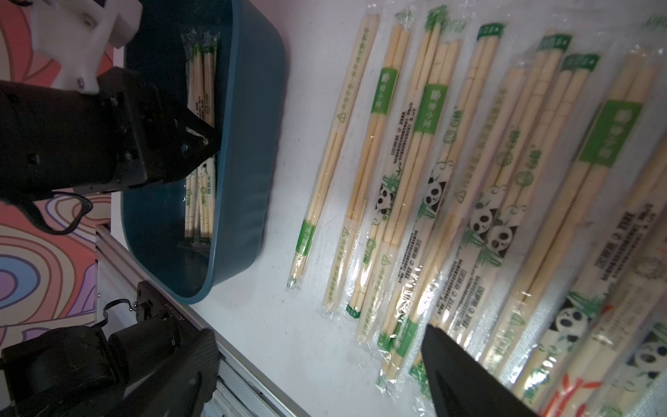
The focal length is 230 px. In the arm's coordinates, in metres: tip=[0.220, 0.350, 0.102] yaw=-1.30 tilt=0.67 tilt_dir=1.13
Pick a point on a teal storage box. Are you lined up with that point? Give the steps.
Teal storage box: at (251, 75)
Spot straight below the gripper: (388, 279)
Offset right in the picture: about -0.084 m
Offset up in the picture: about 0.133 m
Picture right, in the arm's axes = (cos(yaw), sin(yaw)) = (cos(-1.30), sin(-1.30)) = (0.267, -0.964)
Picture up, in the arm's axes = (-sin(yaw), cos(yaw)) = (0.964, 0.267)
Move = offset right * picture right + offset up * picture up = -0.084 * (0.267, -0.964) + 0.133 * (0.964, 0.267) = (0.106, 0.116) m
New position = tip + move = (0.220, 0.350) + (0.106, 0.116) = (0.326, 0.466) m
Distance to move = sqrt(0.106^2 + 0.116^2) = 0.157 m
Lined up (within 0.02 m)? 0.157 >= 0.02, so no
